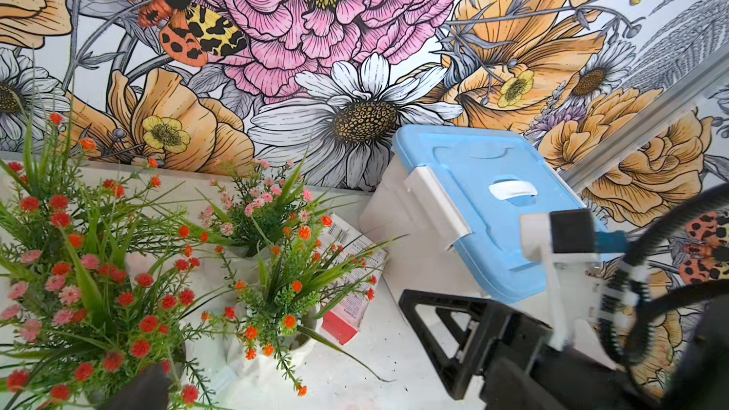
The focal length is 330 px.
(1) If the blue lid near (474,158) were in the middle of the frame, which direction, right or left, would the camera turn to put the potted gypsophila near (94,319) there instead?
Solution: left
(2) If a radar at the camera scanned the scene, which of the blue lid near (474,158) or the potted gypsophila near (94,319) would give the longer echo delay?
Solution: the blue lid
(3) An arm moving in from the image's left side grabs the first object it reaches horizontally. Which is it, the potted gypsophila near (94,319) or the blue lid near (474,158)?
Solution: the potted gypsophila
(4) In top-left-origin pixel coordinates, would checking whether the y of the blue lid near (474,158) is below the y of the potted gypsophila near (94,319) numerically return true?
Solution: yes
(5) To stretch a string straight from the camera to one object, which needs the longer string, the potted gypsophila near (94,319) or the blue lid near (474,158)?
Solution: the blue lid
